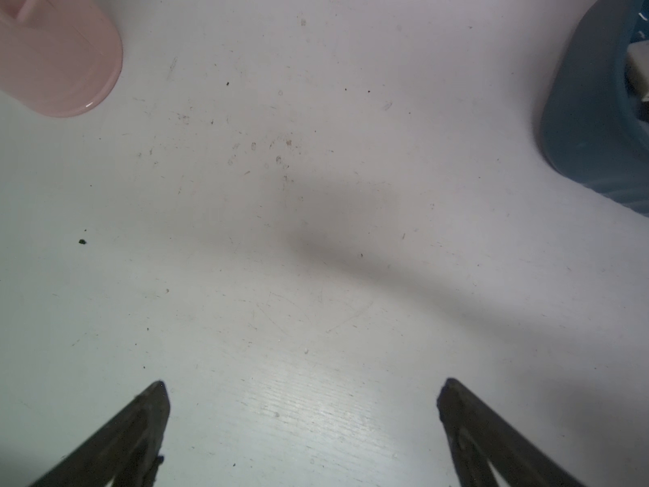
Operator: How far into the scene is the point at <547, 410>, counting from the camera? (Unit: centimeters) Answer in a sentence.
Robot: The z-distance from the camera to the point at <547, 410> is 21.0 centimeters.
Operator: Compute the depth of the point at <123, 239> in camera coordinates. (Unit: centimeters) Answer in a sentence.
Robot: From the viewpoint of this photo, the point at <123, 239> is 19.5 centimeters away.
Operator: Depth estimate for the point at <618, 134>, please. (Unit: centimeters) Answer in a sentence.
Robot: From the lens, the point at <618, 134> is about 16.2 centimeters away.
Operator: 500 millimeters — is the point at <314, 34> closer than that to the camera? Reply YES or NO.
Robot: YES
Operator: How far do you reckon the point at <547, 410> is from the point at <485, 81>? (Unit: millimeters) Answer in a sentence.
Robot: The direct distance between the point at <547, 410> and the point at <485, 81> works out to 235 millimeters.
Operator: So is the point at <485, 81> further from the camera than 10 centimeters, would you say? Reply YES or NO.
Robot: YES
